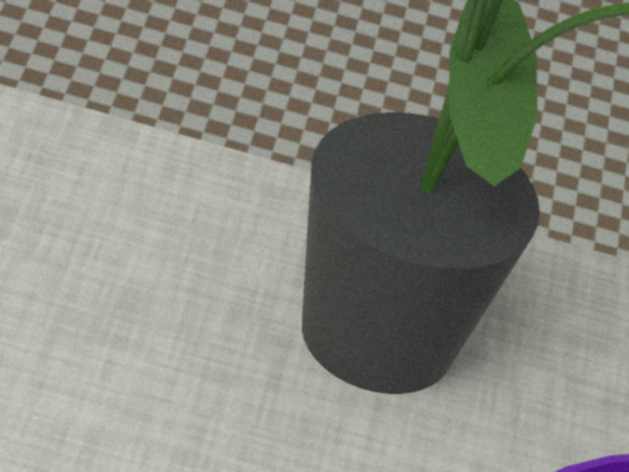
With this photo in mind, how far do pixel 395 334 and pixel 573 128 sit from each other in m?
1.69

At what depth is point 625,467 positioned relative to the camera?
74.4 cm

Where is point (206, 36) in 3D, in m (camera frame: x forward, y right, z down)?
(2.470, -0.114, -0.211)

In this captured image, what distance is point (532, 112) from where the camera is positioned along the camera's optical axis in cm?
77.9

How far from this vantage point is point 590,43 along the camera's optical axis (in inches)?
102.94

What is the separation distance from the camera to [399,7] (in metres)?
2.59

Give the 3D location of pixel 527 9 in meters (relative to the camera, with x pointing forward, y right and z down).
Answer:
(2.639, 0.241, -0.256)

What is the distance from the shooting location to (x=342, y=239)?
79.9 centimetres

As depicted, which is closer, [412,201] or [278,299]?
[412,201]

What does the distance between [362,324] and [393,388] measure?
0.04 meters

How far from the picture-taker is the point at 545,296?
2.976ft

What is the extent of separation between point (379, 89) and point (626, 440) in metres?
1.63

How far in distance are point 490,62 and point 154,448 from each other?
175 mm

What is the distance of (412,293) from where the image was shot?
0.80 meters

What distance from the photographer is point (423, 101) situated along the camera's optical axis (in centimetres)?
246.7

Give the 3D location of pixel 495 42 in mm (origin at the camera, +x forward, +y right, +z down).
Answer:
(780, 61, -65)

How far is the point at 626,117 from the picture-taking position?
2524mm

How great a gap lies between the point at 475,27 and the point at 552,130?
1.73 m

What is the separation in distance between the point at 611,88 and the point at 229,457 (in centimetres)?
180.4

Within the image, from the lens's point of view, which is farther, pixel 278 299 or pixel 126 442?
pixel 278 299
